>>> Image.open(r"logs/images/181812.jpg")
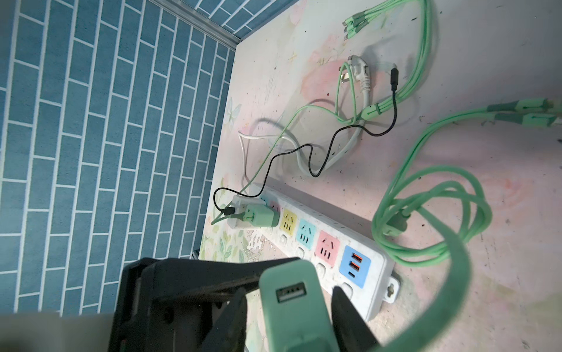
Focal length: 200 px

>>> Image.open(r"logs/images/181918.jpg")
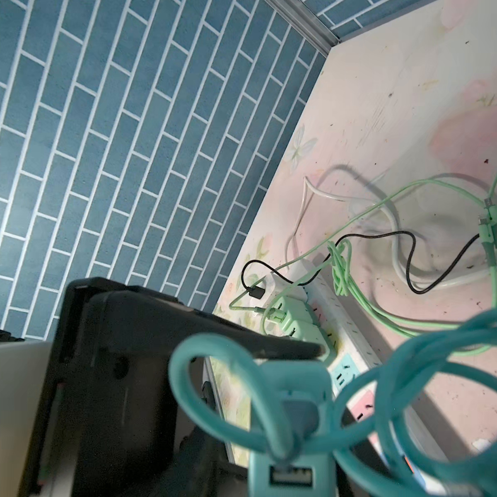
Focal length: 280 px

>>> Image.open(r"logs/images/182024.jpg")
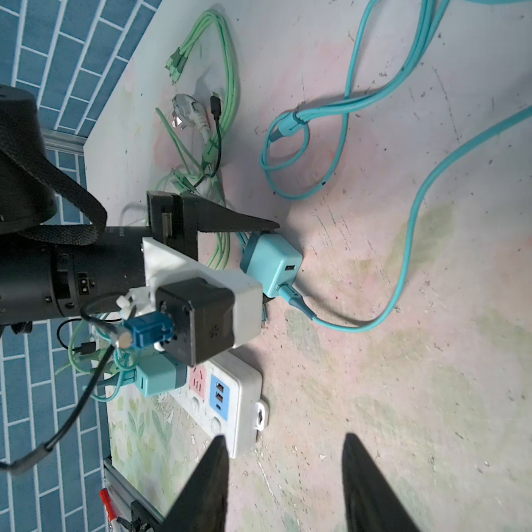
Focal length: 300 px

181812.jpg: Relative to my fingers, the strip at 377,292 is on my right.
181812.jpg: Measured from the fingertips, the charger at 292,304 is 0.02 m away.
